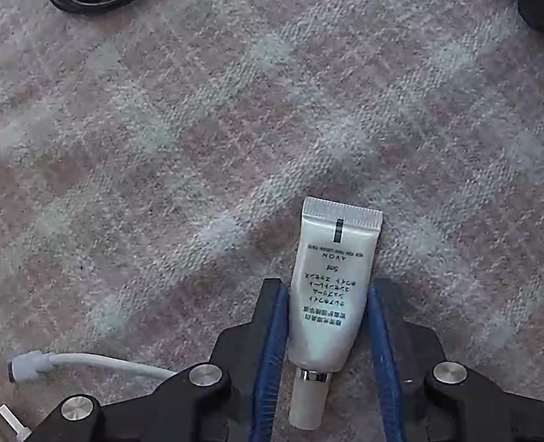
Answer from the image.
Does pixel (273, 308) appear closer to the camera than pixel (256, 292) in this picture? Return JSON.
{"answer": true}

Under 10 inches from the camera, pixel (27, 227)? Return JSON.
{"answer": true}

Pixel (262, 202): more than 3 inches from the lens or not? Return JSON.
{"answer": true}

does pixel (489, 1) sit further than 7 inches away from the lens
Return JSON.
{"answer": false}

